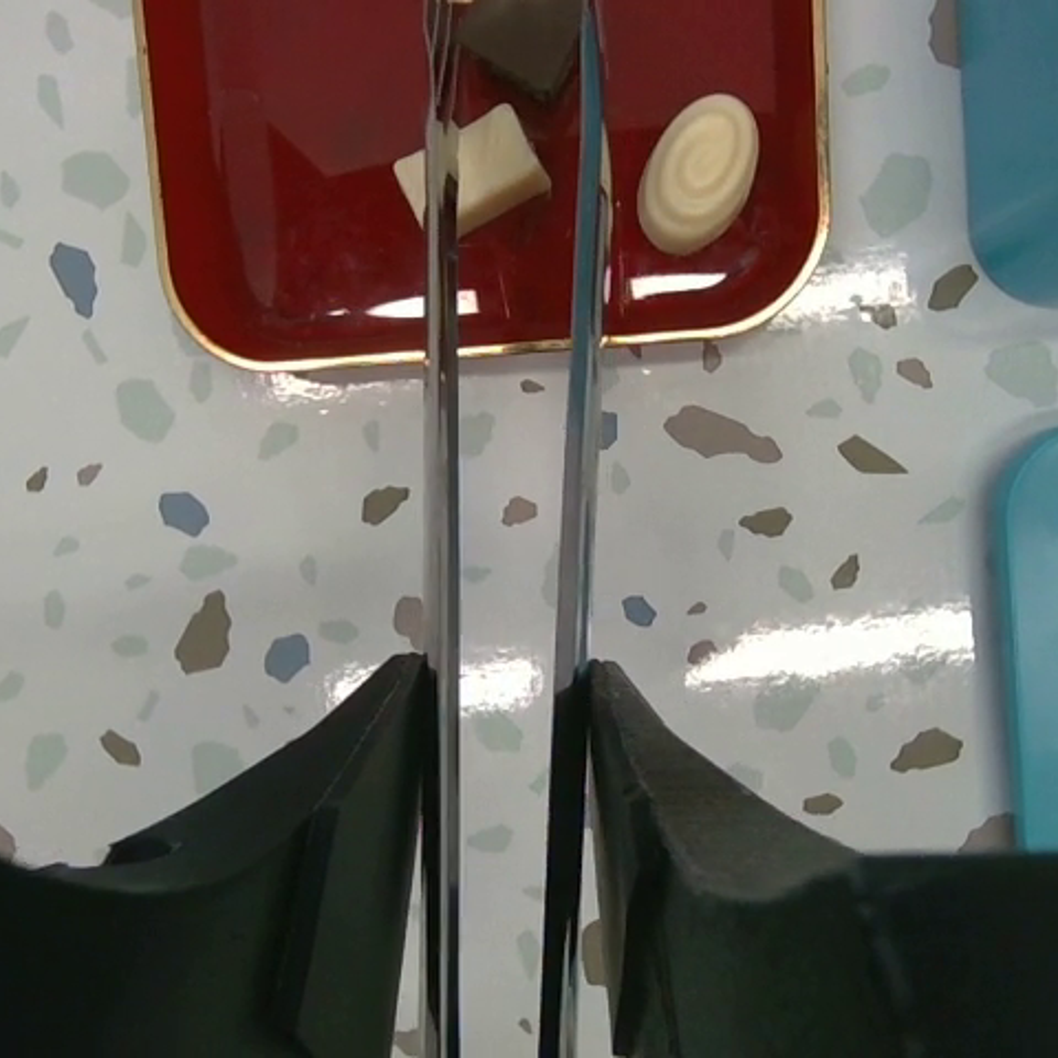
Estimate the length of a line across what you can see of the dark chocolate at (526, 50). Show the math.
Physical size ~ 2.6 cm
Edges: (466, 50), (576, 50)
Size in pixels = 576 - 466 = 110 px
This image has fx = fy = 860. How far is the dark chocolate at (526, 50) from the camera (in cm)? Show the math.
Depth = focal length * physical size / size in pixels = 860 * 2.6 / 110 = 20.3 cm
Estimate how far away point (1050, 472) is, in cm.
21.7
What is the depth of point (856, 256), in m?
0.220
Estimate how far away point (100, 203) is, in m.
0.240
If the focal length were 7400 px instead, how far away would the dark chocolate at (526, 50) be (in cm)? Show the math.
Depth = focal length * physical size / size in pixels = 7400 * 2.6 / 110 = 174.9 cm
